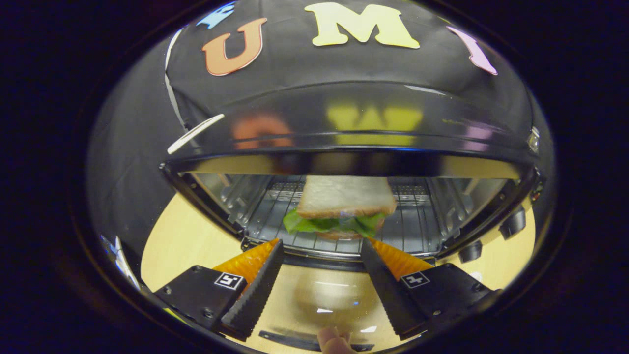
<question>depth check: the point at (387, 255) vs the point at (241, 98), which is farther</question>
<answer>The point at (241, 98)</answer>
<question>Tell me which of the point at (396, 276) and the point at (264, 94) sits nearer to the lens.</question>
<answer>The point at (396, 276)</answer>
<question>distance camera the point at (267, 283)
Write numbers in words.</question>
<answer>Eight centimetres</answer>
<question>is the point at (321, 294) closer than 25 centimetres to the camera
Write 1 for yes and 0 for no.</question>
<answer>1</answer>
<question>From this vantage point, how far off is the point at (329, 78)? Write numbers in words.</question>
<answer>Thirty-nine centimetres</answer>
